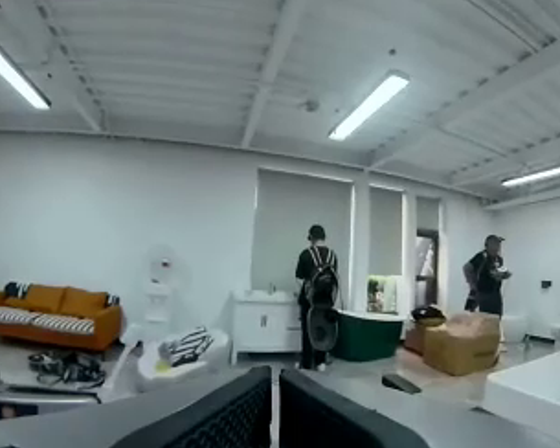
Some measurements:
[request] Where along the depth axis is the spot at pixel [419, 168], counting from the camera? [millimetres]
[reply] Estimated at 4222 mm.
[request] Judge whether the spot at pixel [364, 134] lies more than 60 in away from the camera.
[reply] Yes.
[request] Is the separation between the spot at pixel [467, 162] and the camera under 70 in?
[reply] No.
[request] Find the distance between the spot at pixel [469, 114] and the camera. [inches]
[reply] Approximately 91.2 in.
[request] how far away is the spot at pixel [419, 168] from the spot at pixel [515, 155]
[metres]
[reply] The distance is about 1.466 m.
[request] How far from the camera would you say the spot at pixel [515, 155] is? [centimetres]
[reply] About 317.3 cm from the camera.
